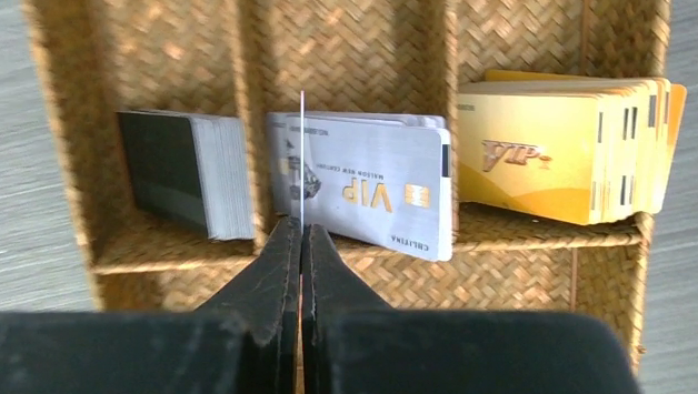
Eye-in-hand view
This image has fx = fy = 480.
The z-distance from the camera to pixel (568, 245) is 21.5 cm.
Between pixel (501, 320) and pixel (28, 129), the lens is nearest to pixel (501, 320).
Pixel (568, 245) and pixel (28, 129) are 28.2 cm apart.
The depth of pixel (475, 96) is 23.1 cm.
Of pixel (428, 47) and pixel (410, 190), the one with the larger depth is pixel (428, 47).
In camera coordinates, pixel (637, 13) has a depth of 21.0 cm.
